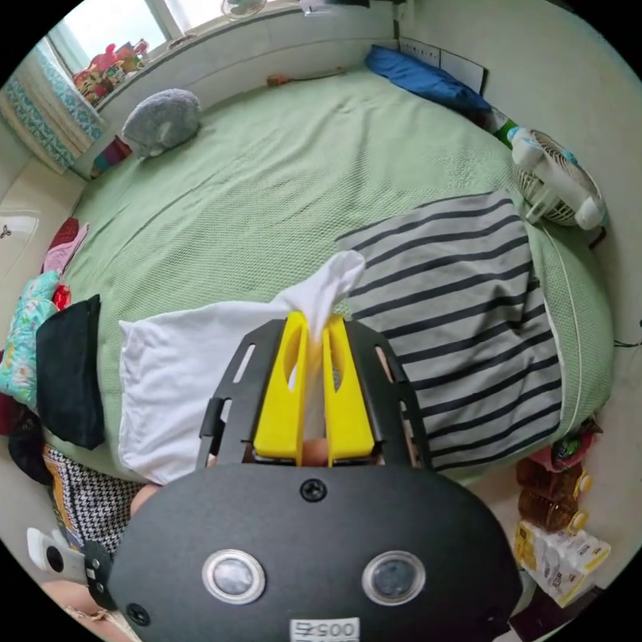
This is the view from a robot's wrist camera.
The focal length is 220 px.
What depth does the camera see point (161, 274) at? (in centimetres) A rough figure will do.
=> 44 centimetres
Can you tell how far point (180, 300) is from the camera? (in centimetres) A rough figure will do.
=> 41 centimetres
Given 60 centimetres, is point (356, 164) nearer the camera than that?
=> yes
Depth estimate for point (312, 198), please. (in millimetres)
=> 403 millimetres
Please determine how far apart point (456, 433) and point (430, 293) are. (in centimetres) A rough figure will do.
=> 18 centimetres
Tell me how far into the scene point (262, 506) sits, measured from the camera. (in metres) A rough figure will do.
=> 0.04 metres
